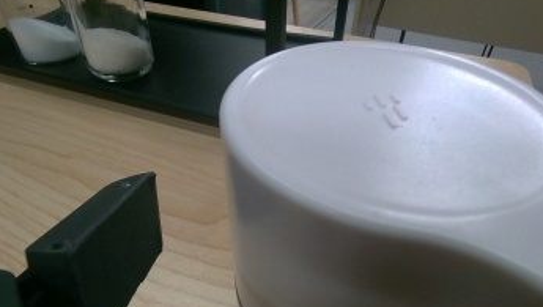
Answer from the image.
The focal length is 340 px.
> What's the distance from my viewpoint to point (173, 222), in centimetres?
~20.3 centimetres
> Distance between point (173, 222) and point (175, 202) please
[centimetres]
~1.7 centimetres
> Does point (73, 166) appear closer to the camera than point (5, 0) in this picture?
yes
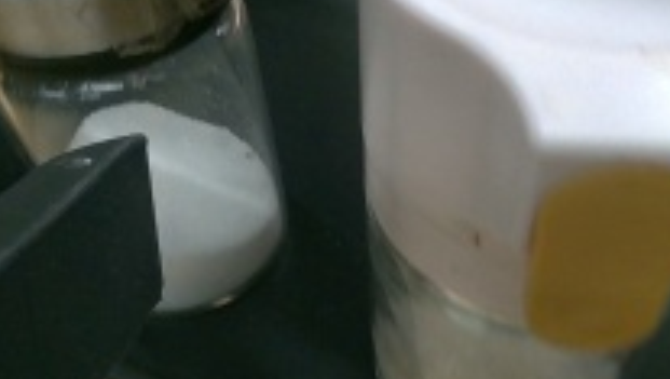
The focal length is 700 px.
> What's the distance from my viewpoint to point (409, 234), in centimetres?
~10.4 centimetres
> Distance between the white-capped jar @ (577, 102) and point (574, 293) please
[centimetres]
~2.4 centimetres
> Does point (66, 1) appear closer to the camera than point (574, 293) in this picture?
no
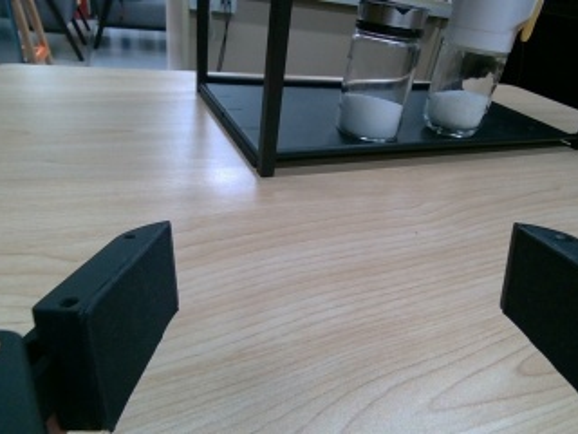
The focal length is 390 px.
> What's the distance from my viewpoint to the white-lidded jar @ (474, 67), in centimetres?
~34.0 centimetres
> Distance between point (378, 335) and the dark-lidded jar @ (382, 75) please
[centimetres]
~21.9 centimetres
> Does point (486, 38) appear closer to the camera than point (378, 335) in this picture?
no
